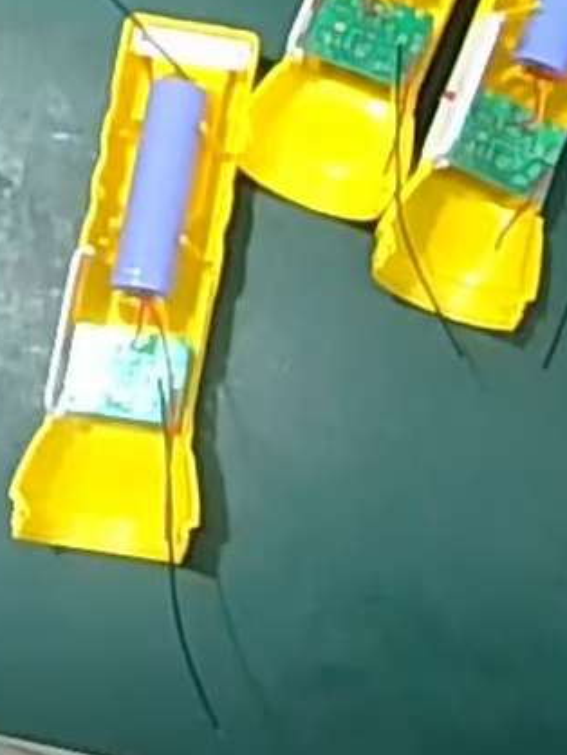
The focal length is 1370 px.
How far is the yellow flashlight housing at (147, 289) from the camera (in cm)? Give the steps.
Edge pixels: (171, 16), (95, 555)
Physical span ≈ 16.8 cm
Span in the image = √((171 − 95)² + (555 − 16)²) = 544 px
Distance = focal length × physical span ÷ span in the image = 1370 × 16.8 ÷ 544 = 42.3 cm
